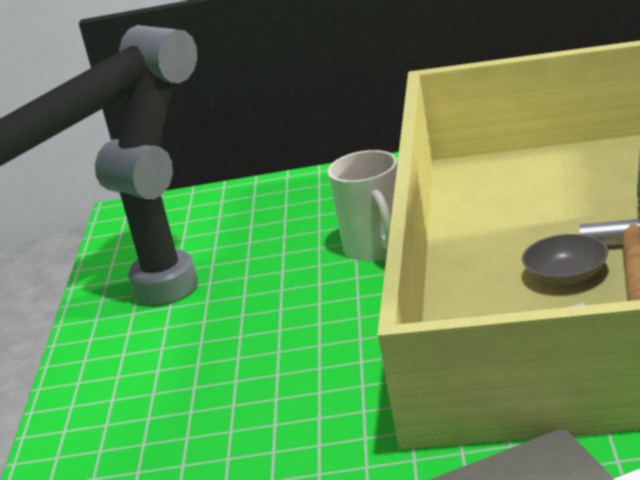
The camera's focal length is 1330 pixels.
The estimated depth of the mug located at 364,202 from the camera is 1.45 m.
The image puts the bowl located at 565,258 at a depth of 1.40 m.
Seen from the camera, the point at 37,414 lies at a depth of 1.34 m.
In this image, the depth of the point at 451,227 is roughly 1.52 m.
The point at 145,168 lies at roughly 1.42 m from the camera.
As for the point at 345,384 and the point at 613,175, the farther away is the point at 613,175.
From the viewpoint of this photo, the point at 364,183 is 1.44 m away.
